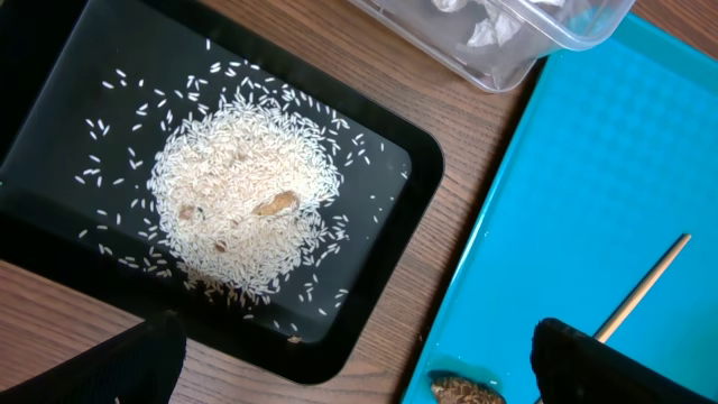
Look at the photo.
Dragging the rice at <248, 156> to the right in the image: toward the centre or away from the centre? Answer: toward the centre
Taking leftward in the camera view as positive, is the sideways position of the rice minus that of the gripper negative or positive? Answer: positive
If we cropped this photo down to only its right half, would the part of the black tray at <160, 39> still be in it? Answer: no
